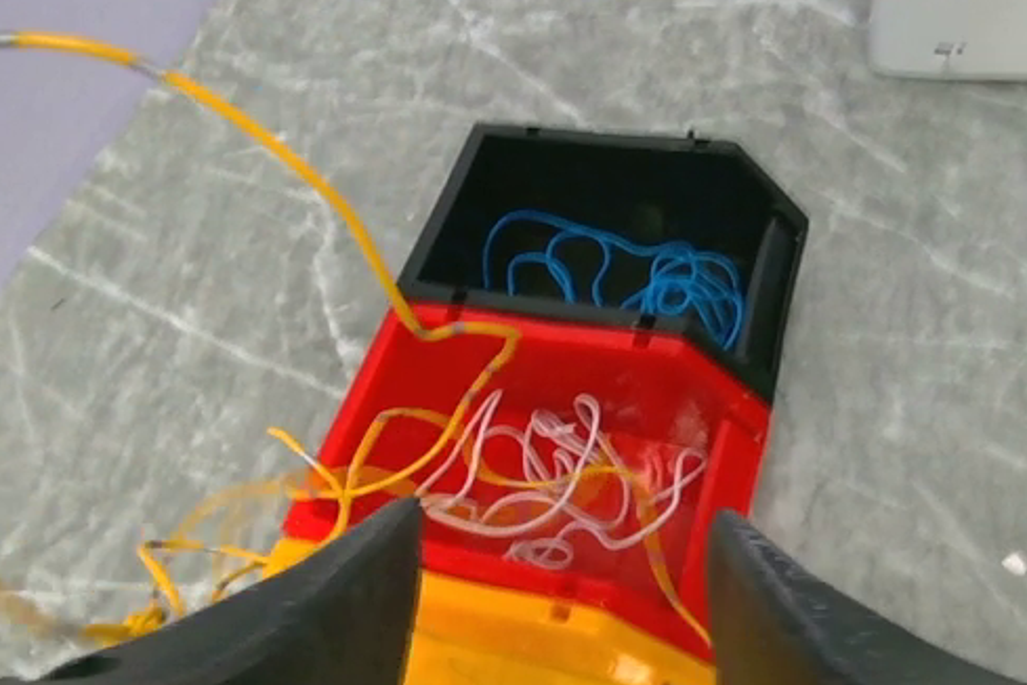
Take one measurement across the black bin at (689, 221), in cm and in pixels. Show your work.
Physical size ~ 18.2 cm
Edge pixels: (446, 186), (792, 284)
Apparent size = sqrt((792 - 446)**2 + (284 - 186)**2) = 360 px
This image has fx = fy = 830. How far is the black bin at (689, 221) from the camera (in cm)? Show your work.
Depth = focal length * physical size / apparent size = 830 * 18.2 / 360 = 42.0 cm
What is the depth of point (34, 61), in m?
0.551
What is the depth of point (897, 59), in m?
0.511
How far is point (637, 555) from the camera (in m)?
0.362
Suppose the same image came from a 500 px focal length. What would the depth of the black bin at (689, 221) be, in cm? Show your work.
Depth = focal length * physical size / apparent size = 500 * 18.2 / 360 = 25.3 cm
